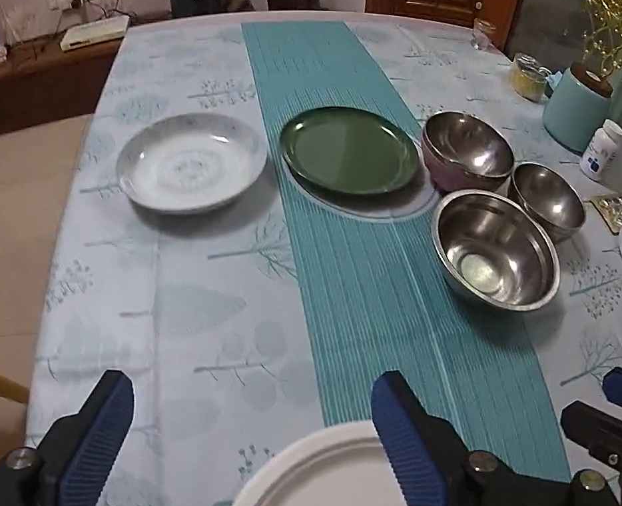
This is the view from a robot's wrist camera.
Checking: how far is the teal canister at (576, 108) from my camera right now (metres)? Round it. Roughly 0.56 m.
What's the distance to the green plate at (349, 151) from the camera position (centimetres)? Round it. The depth is 51 cm.
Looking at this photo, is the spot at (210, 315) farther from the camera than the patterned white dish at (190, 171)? no
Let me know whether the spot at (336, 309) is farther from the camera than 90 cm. no
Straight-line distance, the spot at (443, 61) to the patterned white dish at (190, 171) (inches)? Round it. 23 in
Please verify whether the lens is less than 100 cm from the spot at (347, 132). yes
